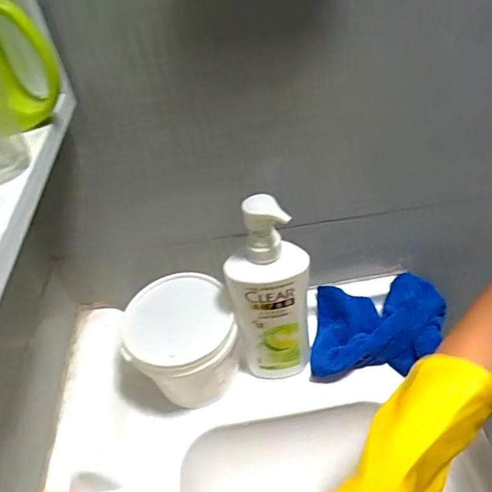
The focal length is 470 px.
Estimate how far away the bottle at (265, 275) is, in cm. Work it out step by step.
Endpoints: (266, 193), (265, 378)
True size ≈ 20.4 cm
Apparent size = √((266 − 265)² + (378 − 193)²) = 185 px
Depth = focal length × true size ÷ apparent size = 470 × 20.4 ÷ 185 = 51.8 cm
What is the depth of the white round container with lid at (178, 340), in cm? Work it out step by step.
Endpoints: (188, 271), (189, 409)
True size ≈ 16.2 cm
Apparent size = √((189 − 188)² + (409 − 271)²) = 138 px
Depth = focal length × true size ÷ apparent size = 470 × 16.2 ÷ 138 = 55.2 cm
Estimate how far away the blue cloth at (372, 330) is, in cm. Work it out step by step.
Endpoints: (316, 318), (445, 318)
True size ≈ 16.8 cm
Apparent size = 445 − 316 = 129 px
Depth = focal length × true size ÷ apparent size = 470 × 16.8 ÷ 129 = 61.2 cm
